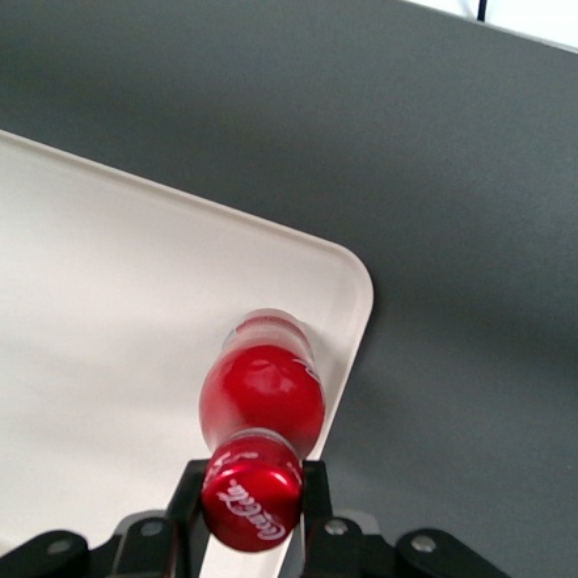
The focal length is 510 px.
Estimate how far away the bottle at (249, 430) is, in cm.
18.2
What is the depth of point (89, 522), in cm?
33.6
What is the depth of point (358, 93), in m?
0.334
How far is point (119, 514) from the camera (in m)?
0.336
